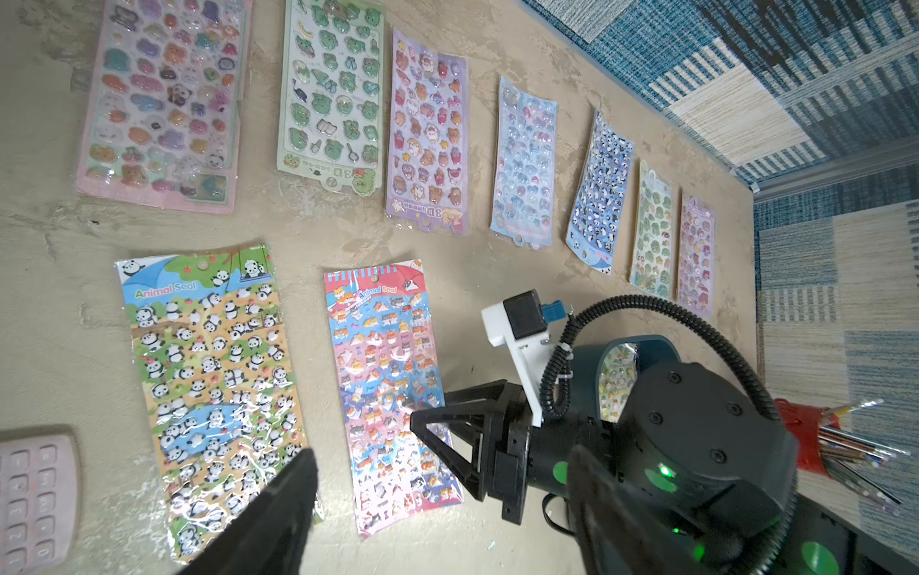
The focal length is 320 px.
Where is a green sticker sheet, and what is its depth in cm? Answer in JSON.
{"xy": [330, 126], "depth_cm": 30.8}
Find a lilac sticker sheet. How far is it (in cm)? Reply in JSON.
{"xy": [429, 120], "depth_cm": 35.8}
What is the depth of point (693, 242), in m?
0.564
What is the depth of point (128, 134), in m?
0.243
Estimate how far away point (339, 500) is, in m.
0.277
